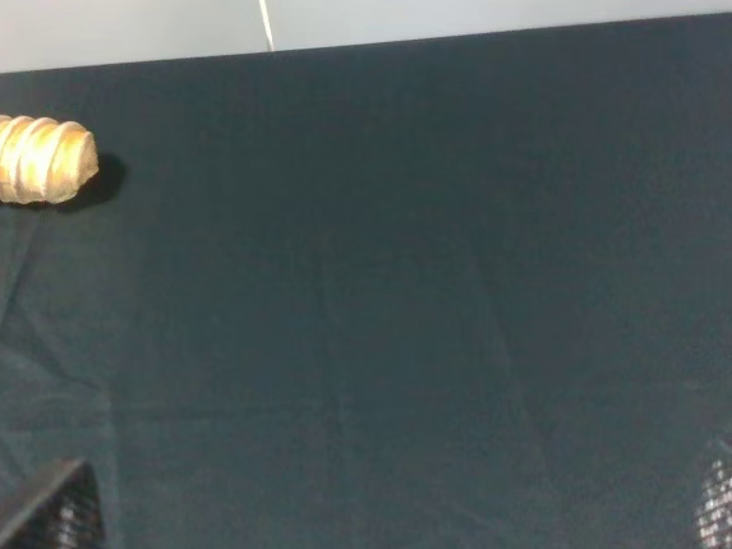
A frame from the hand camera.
Q: I want to know how far pixel x=339, y=527 is from the camera. In centimetres, please.
A: The depth at pixel x=339, y=527 is 36.2 cm.
Q: Tell me the distance from the viewpoint to pixel x=8, y=414. In centimetres, please.
A: The depth of pixel x=8, y=414 is 41.8 cm.
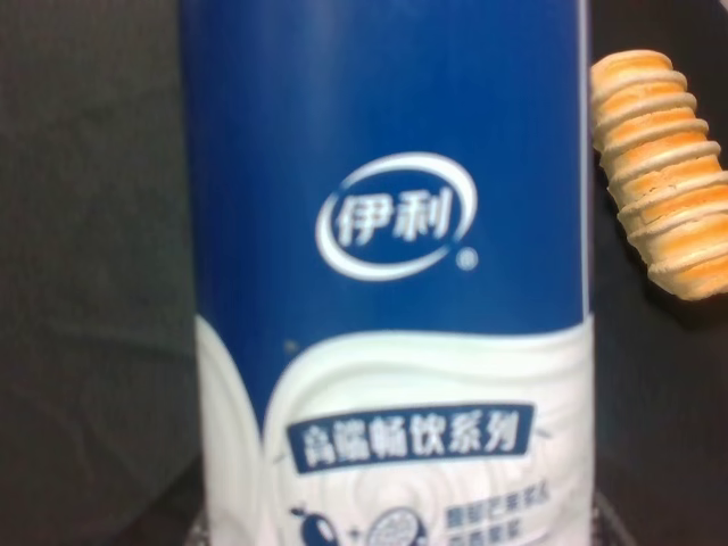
Q: I want to know how far pixel x=634, y=71 is from the camera. In centimetres, please.
A: The depth at pixel x=634, y=71 is 40.4 cm.
Q: Tell me the distance from the viewpoint to pixel x=47, y=246. In centimetres, please.
A: The depth of pixel x=47, y=246 is 32.1 cm.
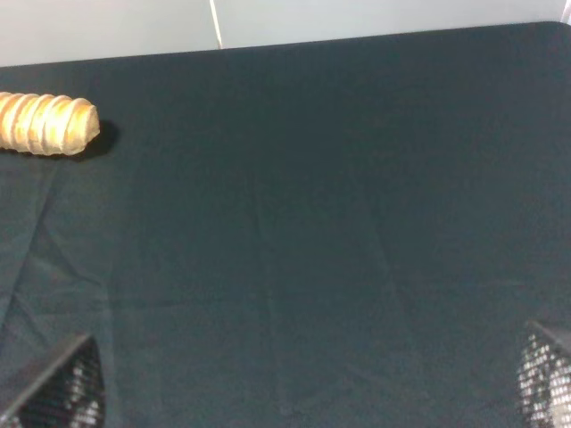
Q: I want to know how far pixel x=294, y=50 is from the camera. In centimetres, please.
A: The depth at pixel x=294, y=50 is 63.7 cm.
Q: Tell me the distance from the viewpoint to pixel x=443, y=53. In centimetres, please.
A: The depth of pixel x=443, y=53 is 61.2 cm.
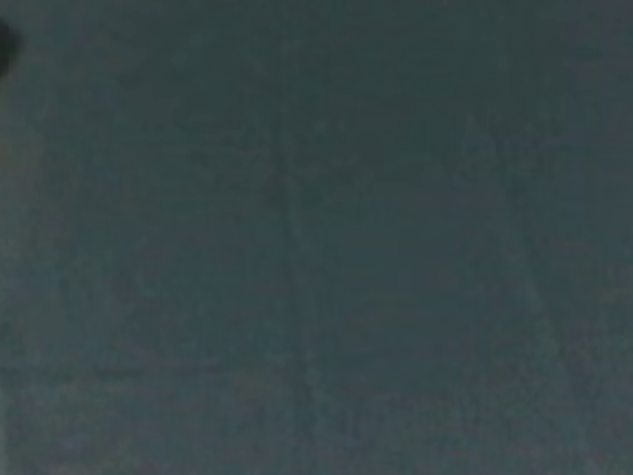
Q: I want to know how far pixel x=303, y=460 is from the camera. In centimetres, please.
A: The depth at pixel x=303, y=460 is 38.4 cm.
Q: Tell me the distance from the viewpoint to pixel x=176, y=331. In centimetres, please.
A: The depth of pixel x=176, y=331 is 42.6 cm.
